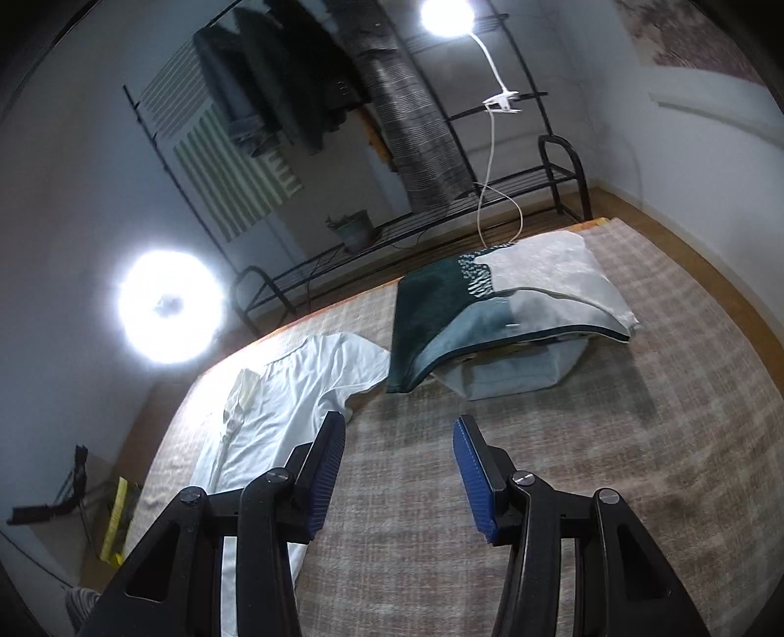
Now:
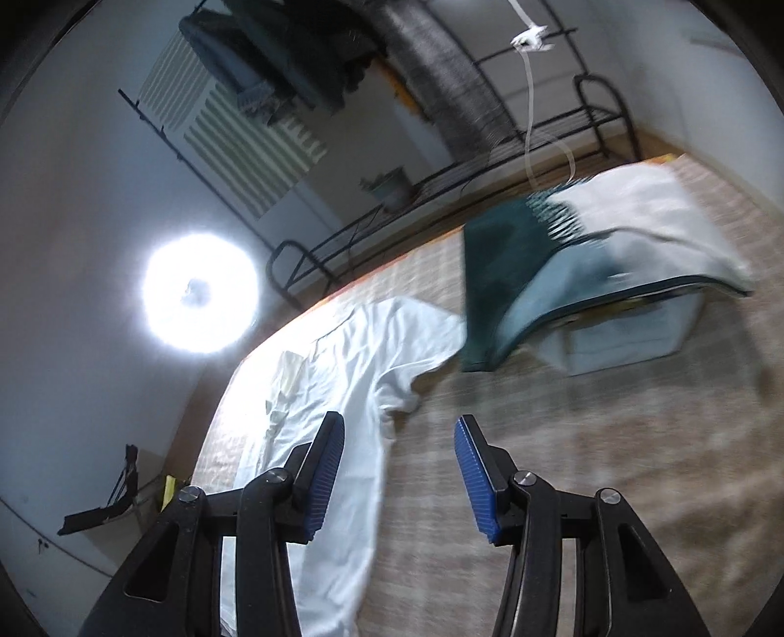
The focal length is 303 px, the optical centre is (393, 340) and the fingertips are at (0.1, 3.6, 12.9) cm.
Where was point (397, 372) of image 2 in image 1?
[337, 391]
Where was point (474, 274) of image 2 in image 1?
[402, 319]
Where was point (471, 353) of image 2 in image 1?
[392, 378]
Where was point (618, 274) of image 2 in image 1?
[513, 324]
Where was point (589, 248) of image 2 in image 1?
[495, 303]
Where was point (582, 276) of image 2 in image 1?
[484, 325]
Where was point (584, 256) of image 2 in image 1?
[489, 309]
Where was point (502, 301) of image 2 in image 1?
[421, 340]
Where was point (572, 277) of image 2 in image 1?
[475, 325]
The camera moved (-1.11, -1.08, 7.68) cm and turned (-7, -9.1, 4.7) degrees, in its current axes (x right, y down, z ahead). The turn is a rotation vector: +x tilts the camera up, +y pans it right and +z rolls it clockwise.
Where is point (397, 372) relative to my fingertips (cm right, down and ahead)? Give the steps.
In image 1: (337, 391)
Lens distortion: too large to triangulate
Estimated depth ≈ 30.3 cm
Right of the camera = (x − centre x) × depth / focal length = (397 − 393) × 30.3 / 303 = 0.4 cm
Down from the camera = (y − centre y) × depth / focal length = (372 − 340) × 30.3 / 303 = 3.2 cm
Offset = (right, down, depth) − fingertips = (0.4, 3.2, 30.3) − (0.1, 3.6, 12.9) = (0.3, -0.4, 17.4) cm
Would closing now pinch that exact spot? no
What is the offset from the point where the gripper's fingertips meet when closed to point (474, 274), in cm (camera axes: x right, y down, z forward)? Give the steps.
In image 1: (402, 319)
Lens distortion: too large to triangulate
Estimated depth ≈ 26.7 cm
Right of the camera ≈ 7.4 cm
Down from the camera ≈ -6.1 cm
Offset = (right, down, depth) − fingertips = (7.4, -6.1, 26.7) − (0.1, 3.6, 12.9) = (7.3, -9.7, 13.8) cm
Would closing now pinch that exact spot? no
